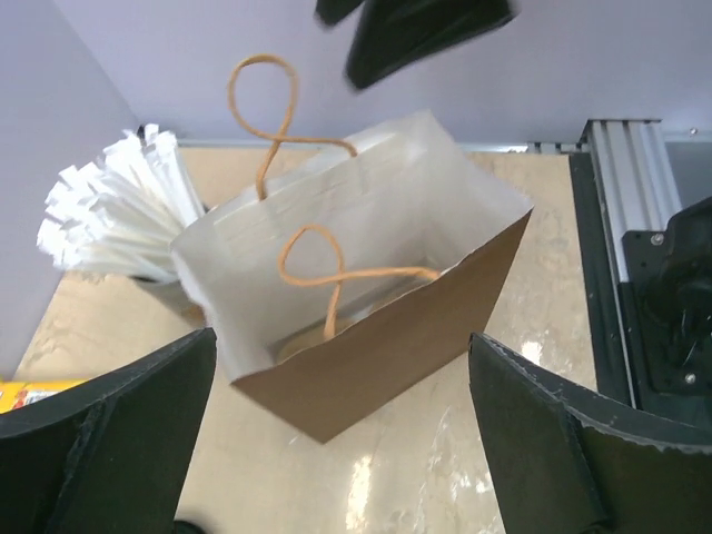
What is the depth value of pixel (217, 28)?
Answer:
57.9 cm.
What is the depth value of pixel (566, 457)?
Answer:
7.8 cm.
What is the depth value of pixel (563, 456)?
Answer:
7.9 cm.
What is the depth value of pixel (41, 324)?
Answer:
57.7 cm.
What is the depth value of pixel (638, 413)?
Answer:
8.4 cm.
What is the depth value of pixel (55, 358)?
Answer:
55.1 cm.
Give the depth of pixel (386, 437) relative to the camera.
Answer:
46.7 cm.
